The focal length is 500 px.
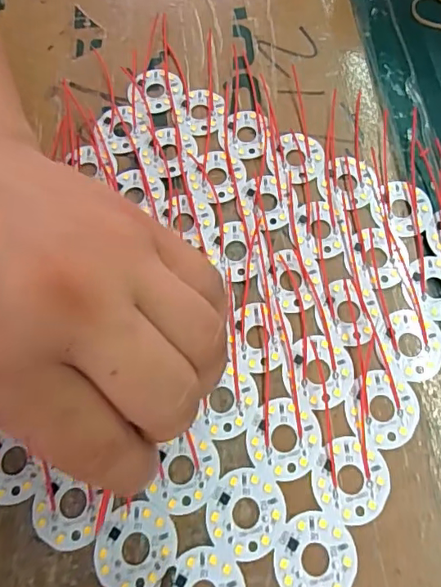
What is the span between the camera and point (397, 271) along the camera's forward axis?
0.237m

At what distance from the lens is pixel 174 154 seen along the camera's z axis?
0.268 m

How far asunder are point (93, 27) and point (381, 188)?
0.665ft

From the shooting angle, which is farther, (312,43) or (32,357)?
(312,43)

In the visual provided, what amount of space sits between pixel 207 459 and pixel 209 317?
80mm

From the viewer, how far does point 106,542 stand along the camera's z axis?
0.724 feet

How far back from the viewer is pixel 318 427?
0.222m

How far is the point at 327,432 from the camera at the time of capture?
0.221 metres

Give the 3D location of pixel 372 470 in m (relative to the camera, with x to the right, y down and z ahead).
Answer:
(0.064, 0.070, 0.215)

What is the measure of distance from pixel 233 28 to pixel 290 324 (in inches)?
7.37

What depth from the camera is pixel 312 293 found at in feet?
0.781

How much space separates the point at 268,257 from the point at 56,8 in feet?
0.713

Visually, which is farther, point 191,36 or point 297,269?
point 191,36

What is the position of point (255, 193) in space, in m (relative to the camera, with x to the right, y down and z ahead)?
(0.019, -0.053, 0.255)

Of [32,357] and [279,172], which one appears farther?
[279,172]

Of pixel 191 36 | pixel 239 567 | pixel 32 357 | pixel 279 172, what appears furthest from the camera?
pixel 191 36

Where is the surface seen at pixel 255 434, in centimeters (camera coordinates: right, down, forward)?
(1.7, 5.6, 22.4)

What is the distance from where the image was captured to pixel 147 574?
216 millimetres

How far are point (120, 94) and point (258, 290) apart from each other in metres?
0.142

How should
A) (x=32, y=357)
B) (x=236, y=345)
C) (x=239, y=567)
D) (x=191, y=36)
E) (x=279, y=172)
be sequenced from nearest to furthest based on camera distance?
(x=32, y=357) < (x=239, y=567) < (x=236, y=345) < (x=279, y=172) < (x=191, y=36)

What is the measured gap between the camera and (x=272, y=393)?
22.9cm

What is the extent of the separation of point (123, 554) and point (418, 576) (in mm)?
112

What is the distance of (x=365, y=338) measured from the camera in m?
0.229
